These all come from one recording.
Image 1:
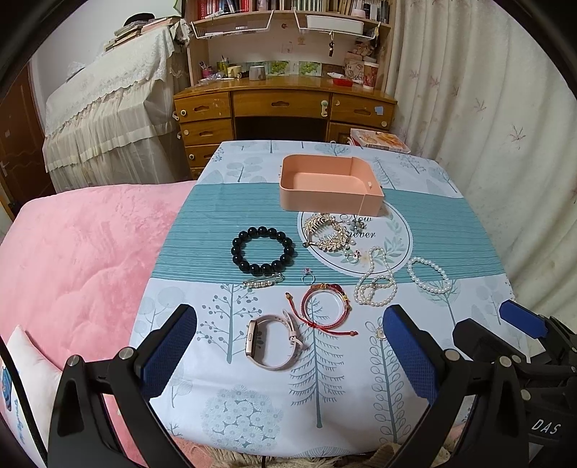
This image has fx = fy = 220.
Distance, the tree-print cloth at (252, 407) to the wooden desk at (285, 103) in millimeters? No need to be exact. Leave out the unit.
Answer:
1157
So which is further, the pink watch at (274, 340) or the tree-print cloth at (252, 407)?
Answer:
pink watch
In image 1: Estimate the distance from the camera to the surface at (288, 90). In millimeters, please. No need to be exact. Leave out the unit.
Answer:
888
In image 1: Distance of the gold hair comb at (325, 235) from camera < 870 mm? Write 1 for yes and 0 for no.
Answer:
1
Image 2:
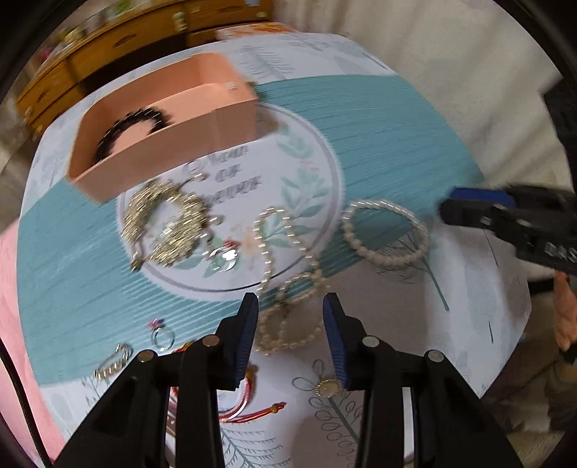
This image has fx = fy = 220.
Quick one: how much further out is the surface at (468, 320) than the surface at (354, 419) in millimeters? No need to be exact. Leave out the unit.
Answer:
32
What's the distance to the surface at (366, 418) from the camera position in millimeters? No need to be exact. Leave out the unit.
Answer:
43
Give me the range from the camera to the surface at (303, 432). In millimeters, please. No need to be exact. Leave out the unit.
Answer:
123
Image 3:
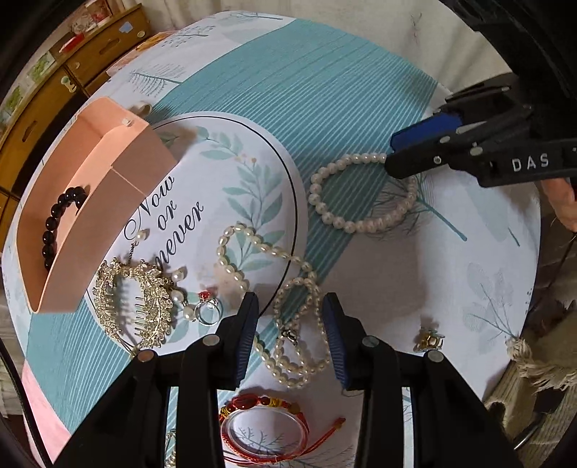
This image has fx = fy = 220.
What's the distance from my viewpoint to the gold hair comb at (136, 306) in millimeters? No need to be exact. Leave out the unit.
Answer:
127
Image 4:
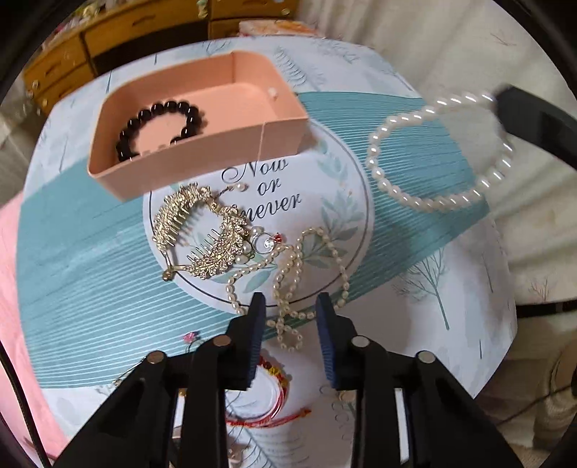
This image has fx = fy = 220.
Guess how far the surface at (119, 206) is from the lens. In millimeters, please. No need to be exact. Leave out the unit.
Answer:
152
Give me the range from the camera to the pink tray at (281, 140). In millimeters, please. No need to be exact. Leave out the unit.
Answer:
167
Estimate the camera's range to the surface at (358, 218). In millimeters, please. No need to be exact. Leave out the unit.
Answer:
189
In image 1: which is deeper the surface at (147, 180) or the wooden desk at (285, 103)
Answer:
surface at (147, 180)
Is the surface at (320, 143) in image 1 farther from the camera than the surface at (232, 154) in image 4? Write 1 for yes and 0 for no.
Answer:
1
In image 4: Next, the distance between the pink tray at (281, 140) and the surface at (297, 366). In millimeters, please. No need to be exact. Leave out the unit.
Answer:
178
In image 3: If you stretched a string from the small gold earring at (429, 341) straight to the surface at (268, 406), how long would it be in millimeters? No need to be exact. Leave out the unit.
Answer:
111
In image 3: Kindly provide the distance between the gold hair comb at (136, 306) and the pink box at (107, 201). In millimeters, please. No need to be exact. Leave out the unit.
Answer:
76
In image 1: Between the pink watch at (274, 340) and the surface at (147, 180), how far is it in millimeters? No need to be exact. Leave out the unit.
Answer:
1416
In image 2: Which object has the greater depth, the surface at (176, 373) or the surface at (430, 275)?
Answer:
surface at (430, 275)
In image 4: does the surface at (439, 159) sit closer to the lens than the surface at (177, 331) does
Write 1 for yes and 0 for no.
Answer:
0
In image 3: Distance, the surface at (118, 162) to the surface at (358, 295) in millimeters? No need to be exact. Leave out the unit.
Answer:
172
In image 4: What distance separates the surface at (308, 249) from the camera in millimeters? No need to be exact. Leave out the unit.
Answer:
173
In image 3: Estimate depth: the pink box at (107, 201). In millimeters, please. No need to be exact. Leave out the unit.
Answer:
111
